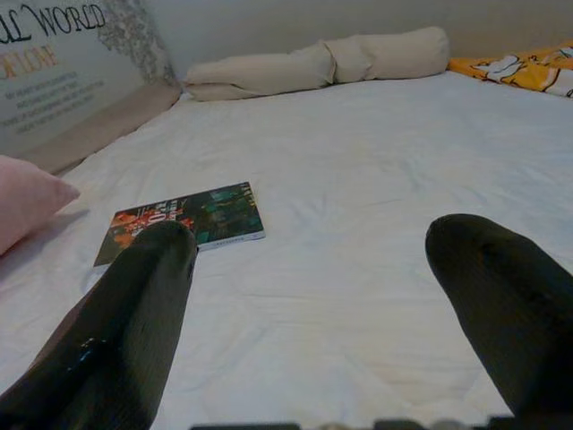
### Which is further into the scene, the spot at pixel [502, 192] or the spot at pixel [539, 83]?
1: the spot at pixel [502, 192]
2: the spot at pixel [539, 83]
2

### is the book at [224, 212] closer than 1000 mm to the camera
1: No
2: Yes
2

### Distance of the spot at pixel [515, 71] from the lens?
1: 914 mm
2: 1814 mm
1

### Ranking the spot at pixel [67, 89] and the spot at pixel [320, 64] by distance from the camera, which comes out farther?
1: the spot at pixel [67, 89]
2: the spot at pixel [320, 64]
2

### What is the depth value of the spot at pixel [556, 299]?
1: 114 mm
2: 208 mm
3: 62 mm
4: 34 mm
3

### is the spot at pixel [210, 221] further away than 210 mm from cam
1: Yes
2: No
1

